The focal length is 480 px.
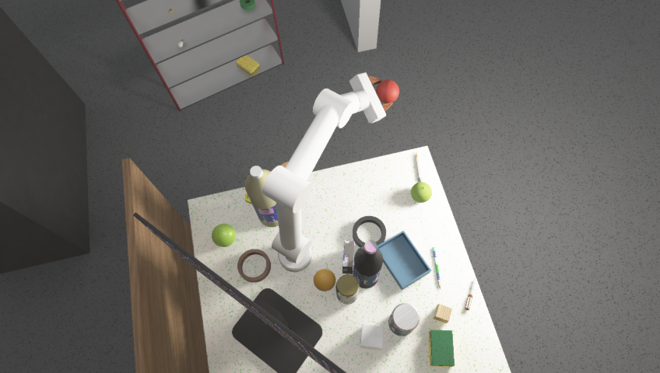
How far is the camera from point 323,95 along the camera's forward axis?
4.086 ft

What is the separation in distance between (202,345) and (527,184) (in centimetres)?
158.5

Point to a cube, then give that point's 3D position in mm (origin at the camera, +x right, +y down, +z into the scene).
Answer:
(371, 336), at (113, 407, 1292)

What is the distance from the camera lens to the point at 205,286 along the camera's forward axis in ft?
4.657

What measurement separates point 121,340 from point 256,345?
0.951 m

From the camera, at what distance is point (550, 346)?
6.353 ft

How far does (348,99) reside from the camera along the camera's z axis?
4.122 feet

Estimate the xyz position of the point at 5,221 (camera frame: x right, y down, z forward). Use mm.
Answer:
(-1165, 127, 1714)

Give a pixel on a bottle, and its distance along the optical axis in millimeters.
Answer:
(258,199), 1282 millimeters

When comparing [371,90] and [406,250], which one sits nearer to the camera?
[371,90]

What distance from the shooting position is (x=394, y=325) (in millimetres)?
1256

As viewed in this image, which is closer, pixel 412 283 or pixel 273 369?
pixel 273 369

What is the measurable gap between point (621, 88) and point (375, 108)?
5.833ft

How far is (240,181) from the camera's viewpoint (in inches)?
89.62

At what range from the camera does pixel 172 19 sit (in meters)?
1.973

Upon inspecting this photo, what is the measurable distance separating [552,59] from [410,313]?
6.149ft

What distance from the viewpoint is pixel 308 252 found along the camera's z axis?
1.417 meters

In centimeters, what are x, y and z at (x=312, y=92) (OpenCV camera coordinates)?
(-9.1, -48.9, 247.4)

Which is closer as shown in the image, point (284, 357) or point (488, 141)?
point (284, 357)
